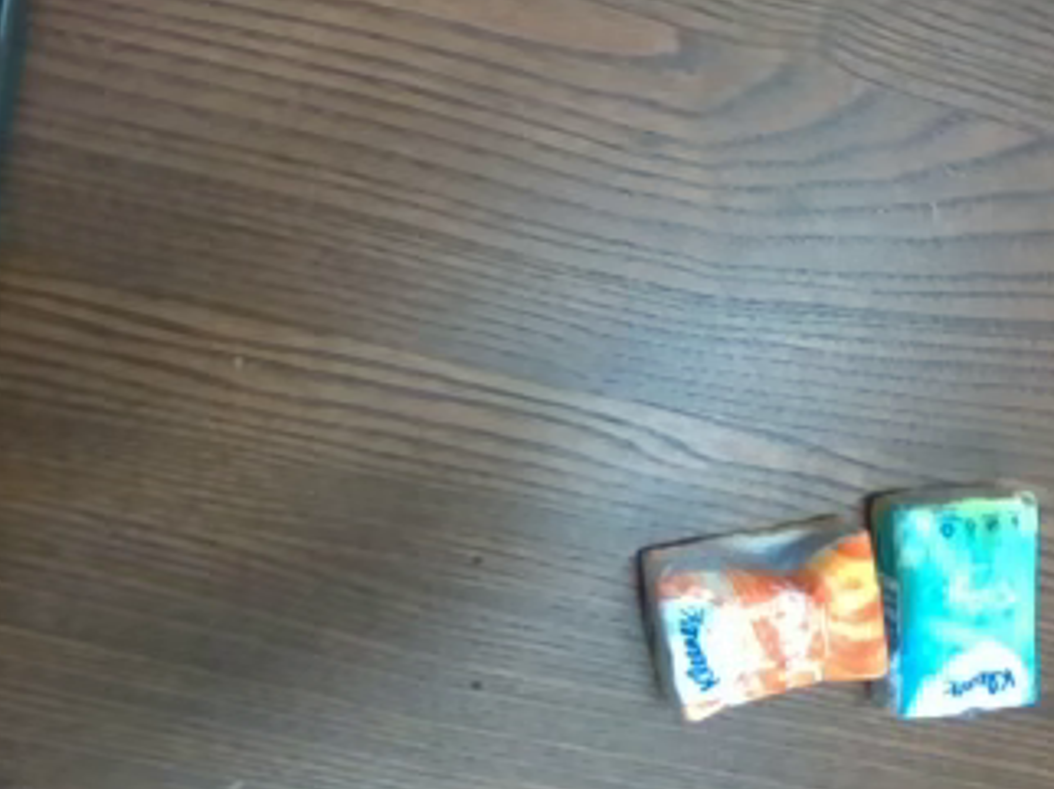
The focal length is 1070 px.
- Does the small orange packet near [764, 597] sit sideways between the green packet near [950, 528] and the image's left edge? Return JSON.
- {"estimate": "yes"}
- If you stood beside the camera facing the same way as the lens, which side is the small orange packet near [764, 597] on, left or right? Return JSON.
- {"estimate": "right"}
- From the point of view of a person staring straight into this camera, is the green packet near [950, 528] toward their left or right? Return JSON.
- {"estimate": "left"}
